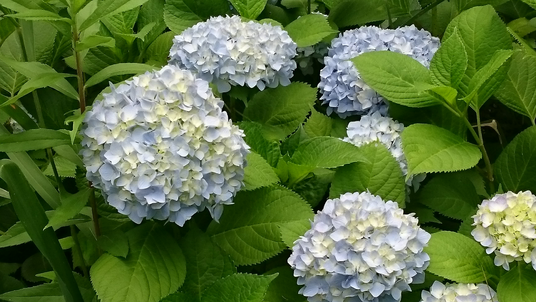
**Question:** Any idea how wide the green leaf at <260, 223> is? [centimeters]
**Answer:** 7.8 centimeters.

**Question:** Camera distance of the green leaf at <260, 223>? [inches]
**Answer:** 28.4 inches.

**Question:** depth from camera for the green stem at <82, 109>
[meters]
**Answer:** 0.660 meters.

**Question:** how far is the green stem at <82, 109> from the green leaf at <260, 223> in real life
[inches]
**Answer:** 9.1 inches.

